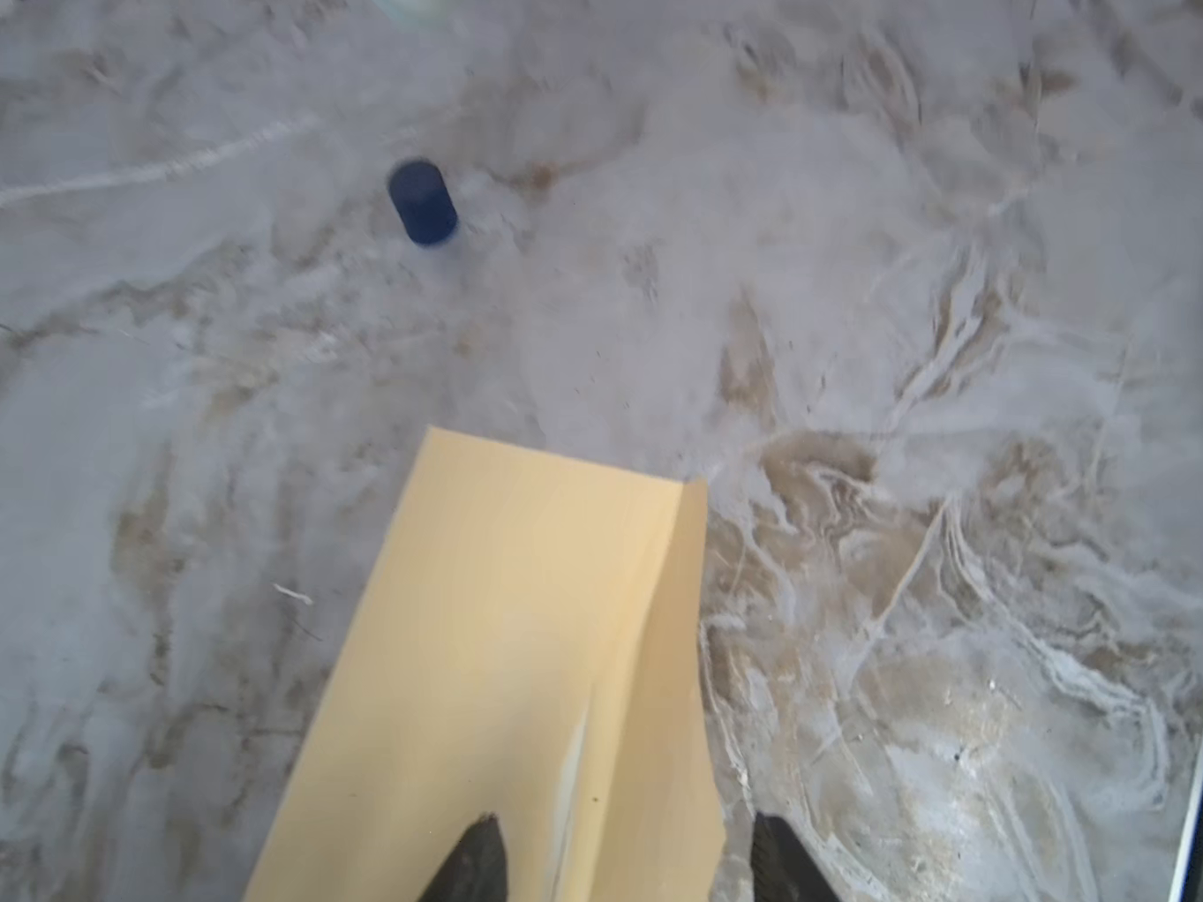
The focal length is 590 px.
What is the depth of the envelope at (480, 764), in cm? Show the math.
Physical size ≈ 14.8 cm
Edges: (322, 702), (719, 858)
Size in pixels = √((719 - 322)² + (858 - 702)²) = 427 px
Depth = focal length × physical size / size in pixels = 590 × 14.8 / 427 = 20.4 cm
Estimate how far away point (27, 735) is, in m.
0.218
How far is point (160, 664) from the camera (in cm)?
22.4
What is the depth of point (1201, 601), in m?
0.211
